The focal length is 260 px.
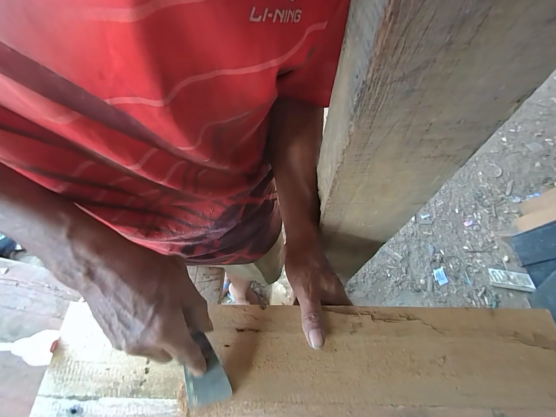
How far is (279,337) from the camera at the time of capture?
1.024 feet

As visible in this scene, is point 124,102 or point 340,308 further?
point 340,308

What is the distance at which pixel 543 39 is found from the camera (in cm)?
13.9

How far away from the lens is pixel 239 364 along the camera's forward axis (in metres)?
0.30

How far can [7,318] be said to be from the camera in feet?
1.12

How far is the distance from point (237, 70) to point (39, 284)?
416 millimetres

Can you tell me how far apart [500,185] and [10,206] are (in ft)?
5.94

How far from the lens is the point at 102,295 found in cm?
21.8

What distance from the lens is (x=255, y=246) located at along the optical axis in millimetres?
503

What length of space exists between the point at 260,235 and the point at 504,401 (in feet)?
1.27

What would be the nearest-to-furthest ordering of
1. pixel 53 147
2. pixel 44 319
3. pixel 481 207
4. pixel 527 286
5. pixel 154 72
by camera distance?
1. pixel 154 72
2. pixel 53 147
3. pixel 44 319
4. pixel 527 286
5. pixel 481 207

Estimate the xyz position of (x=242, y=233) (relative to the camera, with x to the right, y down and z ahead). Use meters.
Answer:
(-0.059, 0.041, 0.430)

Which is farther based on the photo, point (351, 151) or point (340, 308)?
point (340, 308)

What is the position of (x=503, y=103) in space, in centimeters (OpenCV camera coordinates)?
(15.4, -7.2, 17.5)

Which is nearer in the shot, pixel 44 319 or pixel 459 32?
pixel 459 32

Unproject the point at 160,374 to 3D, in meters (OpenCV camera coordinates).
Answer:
(-0.133, 0.190, 0.293)

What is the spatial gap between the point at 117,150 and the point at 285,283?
3.206ft

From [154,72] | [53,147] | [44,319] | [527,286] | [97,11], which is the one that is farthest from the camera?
[527,286]

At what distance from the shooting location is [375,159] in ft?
0.74

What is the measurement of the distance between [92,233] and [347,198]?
0.24 metres

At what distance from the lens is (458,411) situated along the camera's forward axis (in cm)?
28.1

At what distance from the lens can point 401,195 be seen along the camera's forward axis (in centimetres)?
27.7

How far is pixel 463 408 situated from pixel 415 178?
0.854ft
